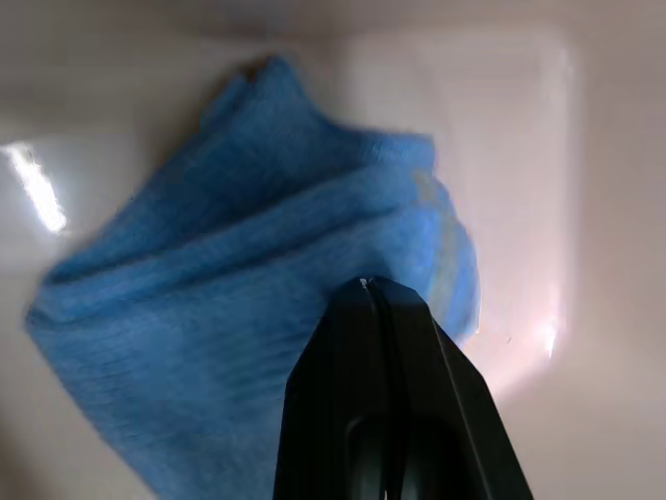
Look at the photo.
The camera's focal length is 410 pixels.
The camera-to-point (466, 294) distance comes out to 5.9 inches.
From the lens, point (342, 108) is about 4.3 inches away.
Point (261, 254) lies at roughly 3.6 inches from the camera.
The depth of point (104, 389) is 3.6 inches.
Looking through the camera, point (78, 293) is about 3.4 inches away.
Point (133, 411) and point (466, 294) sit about 4.5 inches from each other.
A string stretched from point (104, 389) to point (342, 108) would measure 3.6 inches.
